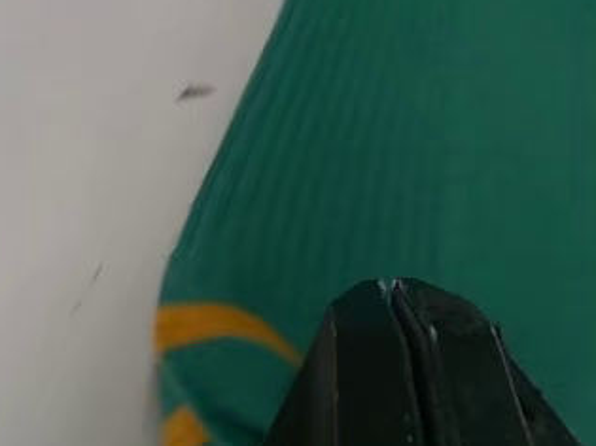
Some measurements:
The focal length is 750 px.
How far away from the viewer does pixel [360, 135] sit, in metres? 0.123 metres from the camera.
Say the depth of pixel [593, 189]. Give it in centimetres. About 12.3 centimetres from the camera.
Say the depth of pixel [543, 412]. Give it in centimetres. Pixel [543, 412] sits about 6.6 centimetres away.
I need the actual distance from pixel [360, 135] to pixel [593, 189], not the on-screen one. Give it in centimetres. About 4.1 centimetres apart.
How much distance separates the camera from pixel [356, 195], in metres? Roughly 0.116 metres from the viewpoint.
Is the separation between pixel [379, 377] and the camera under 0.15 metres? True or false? True.
